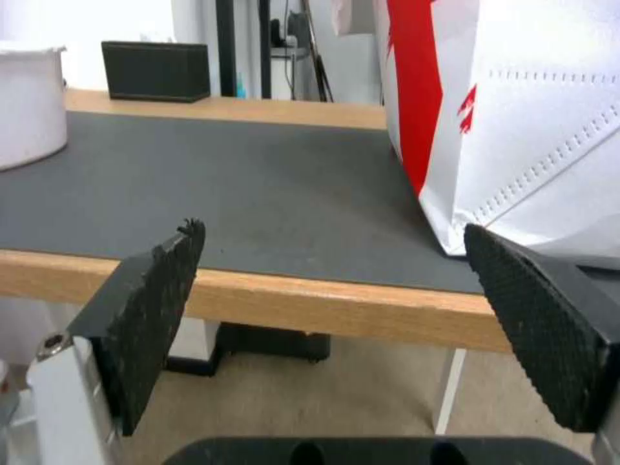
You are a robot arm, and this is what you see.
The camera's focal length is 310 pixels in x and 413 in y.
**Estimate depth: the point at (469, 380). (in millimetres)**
1153 mm

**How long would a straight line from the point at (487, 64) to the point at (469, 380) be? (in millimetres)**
1169 mm

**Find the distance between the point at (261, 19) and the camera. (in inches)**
55.1 in

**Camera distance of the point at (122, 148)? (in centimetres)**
44.3 cm

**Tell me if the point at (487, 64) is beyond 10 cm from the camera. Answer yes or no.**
yes

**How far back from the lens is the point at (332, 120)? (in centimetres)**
62.1 cm

